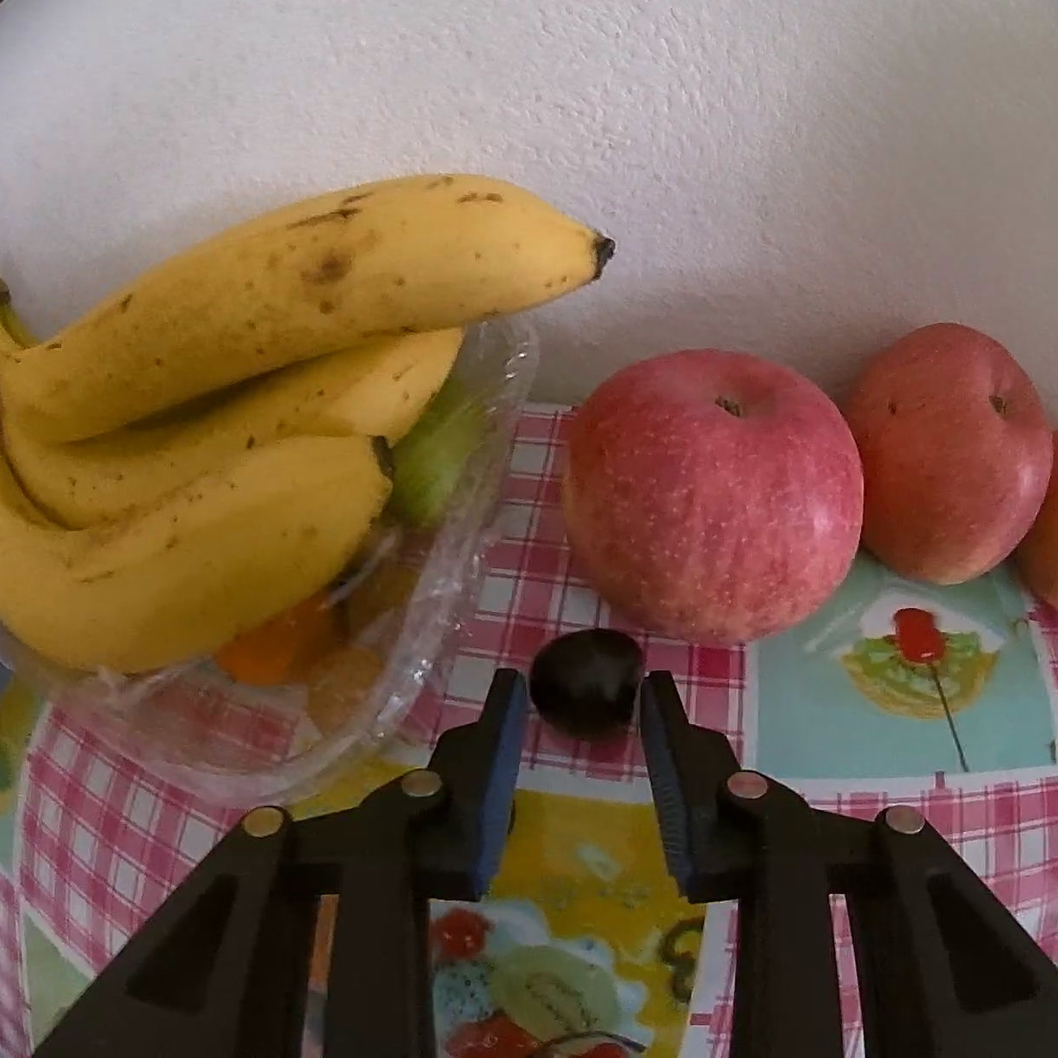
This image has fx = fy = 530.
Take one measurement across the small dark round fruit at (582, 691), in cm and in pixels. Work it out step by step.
True span ≈ 2.8 cm
Opposite edges: (564, 735), (610, 628)
Span in the image = √((610 - 564)² + (735 - 628)²) = 116 px
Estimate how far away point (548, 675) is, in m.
0.118
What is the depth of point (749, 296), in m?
0.172
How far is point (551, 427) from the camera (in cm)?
19.3
